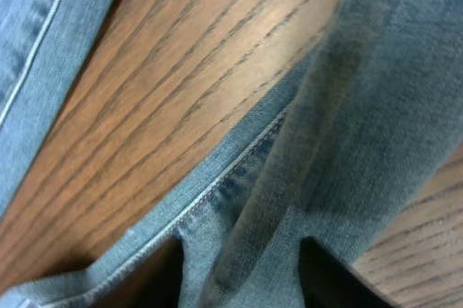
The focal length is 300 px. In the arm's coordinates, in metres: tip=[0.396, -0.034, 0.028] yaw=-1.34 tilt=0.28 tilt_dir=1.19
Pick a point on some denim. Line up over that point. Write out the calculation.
Denim: pixel (314, 172)
Where the gripper would land: (256, 208)
Offset right in the image ≈ 0.022 m
Offset up in the image ≈ 0.019 m
Image right, in the arm's axes = (cos(yaw), sin(yaw)) = (cos(-1.34), sin(-1.34)) = (0.229, -0.973)
Image up, in the arm's axes = (-sin(yaw), cos(yaw)) = (0.973, 0.229)
Move = offset right * image right + offset up * image up = 0.022 * (0.229, -0.973) + 0.019 * (0.973, 0.229) = (0.024, -0.017) m
Goal = tip + move = (0.396, -0.034) + (0.024, -0.017) = (0.420, -0.051) m
Length of the move = sqrt(0.024^2 + (-0.017)^2) = 0.029 m
Lined up before the move (within 0.02 m)? 0.029 >= 0.02, so no
